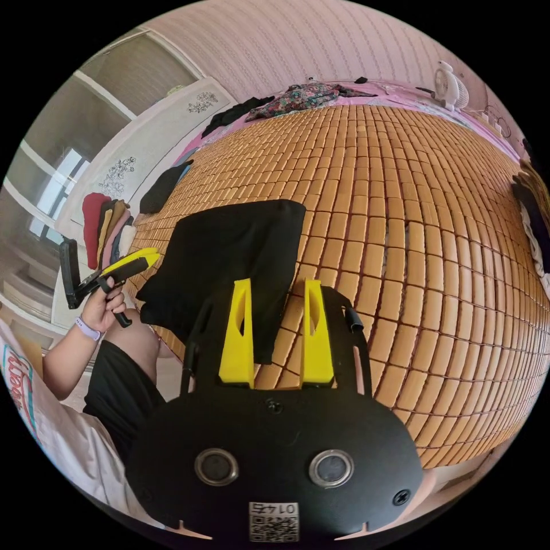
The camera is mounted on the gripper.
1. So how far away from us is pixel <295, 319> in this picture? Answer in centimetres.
around 17.3 cm
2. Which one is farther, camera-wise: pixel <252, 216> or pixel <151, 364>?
pixel <151, 364>
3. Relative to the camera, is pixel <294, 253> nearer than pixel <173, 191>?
yes
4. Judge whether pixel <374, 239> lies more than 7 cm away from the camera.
yes
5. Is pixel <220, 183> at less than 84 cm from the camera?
yes
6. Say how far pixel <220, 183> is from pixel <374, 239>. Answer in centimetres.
around 38.8 cm
